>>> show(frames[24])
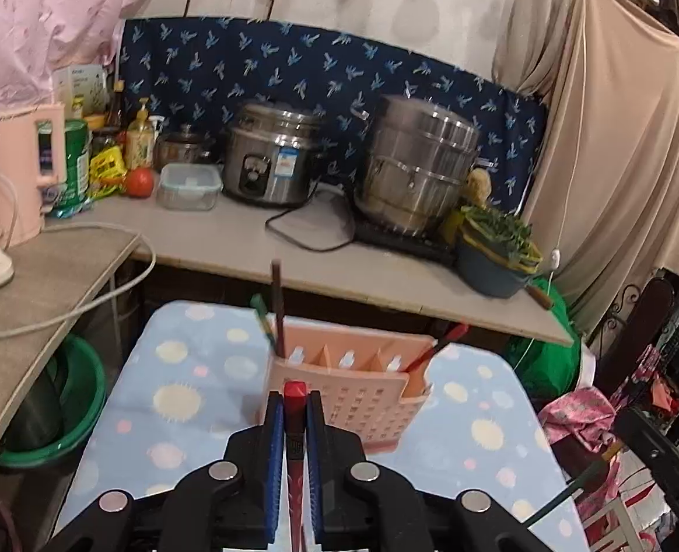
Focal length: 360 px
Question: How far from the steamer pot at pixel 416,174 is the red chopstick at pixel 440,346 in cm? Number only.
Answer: 54.6

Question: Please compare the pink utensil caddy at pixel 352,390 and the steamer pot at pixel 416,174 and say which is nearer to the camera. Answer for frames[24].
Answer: pink utensil caddy

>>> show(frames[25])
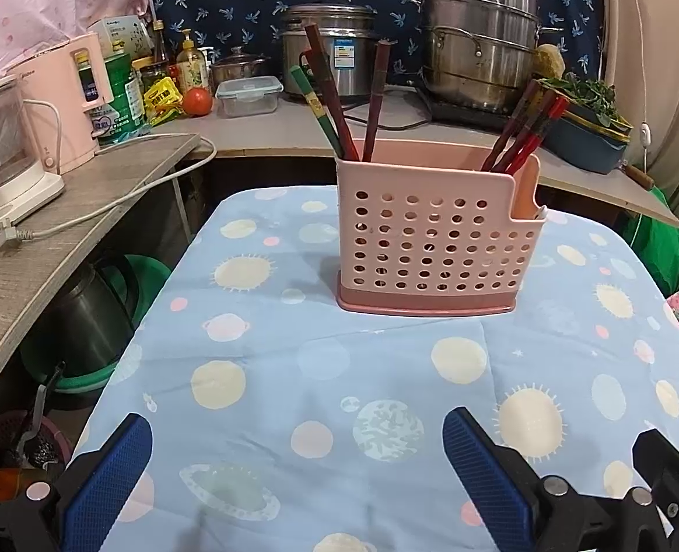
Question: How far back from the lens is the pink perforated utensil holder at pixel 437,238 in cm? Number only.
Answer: 28.2

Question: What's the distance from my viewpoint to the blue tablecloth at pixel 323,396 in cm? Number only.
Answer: 26.3

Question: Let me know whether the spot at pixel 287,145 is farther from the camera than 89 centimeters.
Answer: no

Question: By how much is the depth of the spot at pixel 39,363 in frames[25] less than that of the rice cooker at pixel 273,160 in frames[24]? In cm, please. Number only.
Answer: 39.6

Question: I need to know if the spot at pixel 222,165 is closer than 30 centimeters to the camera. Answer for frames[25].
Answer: no

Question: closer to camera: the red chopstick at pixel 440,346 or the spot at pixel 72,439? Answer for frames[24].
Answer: red chopstick at pixel 440,346

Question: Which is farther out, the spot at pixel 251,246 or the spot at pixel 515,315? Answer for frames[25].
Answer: spot at pixel 251,246

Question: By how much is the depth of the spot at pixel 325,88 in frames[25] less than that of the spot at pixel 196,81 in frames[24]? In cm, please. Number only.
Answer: 74.7

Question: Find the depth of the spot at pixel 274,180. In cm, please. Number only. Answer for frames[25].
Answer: 66.9

